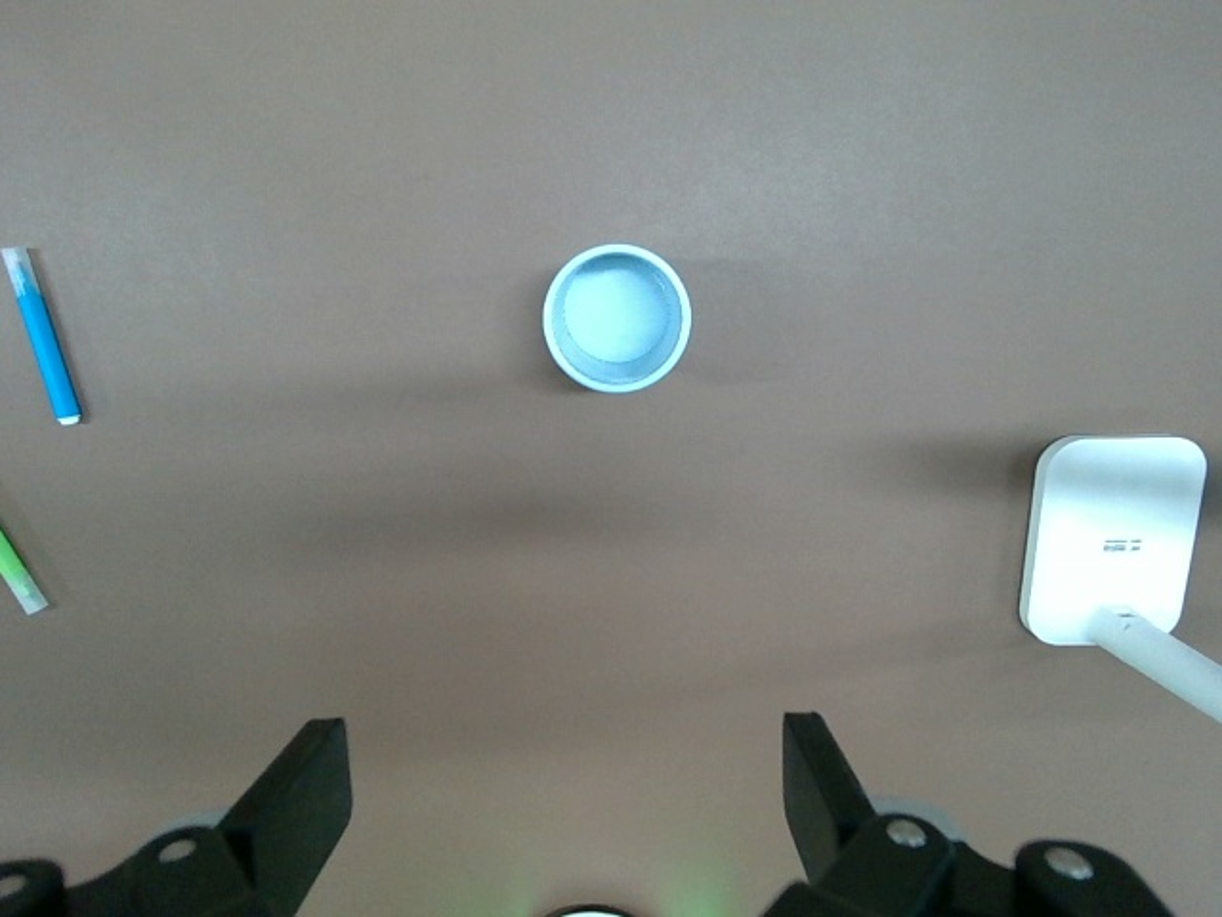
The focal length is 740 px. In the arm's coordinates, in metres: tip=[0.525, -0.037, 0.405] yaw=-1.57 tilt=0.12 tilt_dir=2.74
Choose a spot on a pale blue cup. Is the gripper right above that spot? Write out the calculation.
Pale blue cup: pixel (617, 306)
Going straight down, the gripper lands at: (621, 418)
Gap right in the picture ≈ -0.002 m
Gap up in the picture ≈ 0.083 m
Picture right, in the arm's axes = (cos(yaw), sin(yaw)) = (cos(-1.57), sin(-1.57)) = (0.001, -1.000)
Picture up, in the arm's axes = (-sin(yaw), cos(yaw)) = (1.000, 0.001)
Move = gap right × picture right + gap up × picture up = -0.002 × (0.001, -1.000) + 0.083 × (1.000, 0.001) = (0.083, 0.002) m
Goal = tip + move = (0.525, -0.037) + (0.083, 0.002) = (0.608, -0.035) m
Length of the move = √(0.083² + 0.002²) = 0.083 m
Lined up (within 0.02 m)? 0.083 ≥ 0.02, so no
